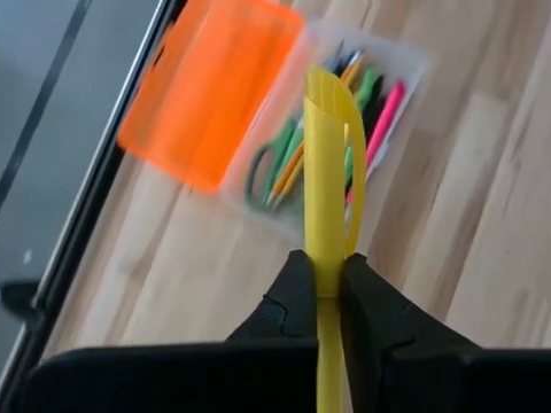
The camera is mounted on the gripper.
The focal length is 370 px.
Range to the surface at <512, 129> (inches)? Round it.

13

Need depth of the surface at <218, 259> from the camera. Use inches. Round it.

16

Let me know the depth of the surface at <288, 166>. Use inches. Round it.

15

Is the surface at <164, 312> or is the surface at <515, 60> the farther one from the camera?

surface at <164, 312>

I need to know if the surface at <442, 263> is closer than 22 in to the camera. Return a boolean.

True

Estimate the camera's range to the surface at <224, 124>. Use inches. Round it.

17

